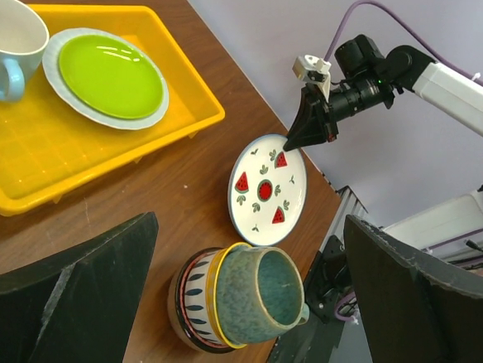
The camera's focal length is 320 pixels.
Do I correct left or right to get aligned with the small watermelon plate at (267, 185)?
Right
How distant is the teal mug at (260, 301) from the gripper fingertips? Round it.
About 22 centimetres
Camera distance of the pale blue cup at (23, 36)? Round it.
About 37 centimetres
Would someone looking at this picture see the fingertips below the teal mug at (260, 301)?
No
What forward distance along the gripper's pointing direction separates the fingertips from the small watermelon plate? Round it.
About 29 centimetres
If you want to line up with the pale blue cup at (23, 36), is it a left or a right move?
Left
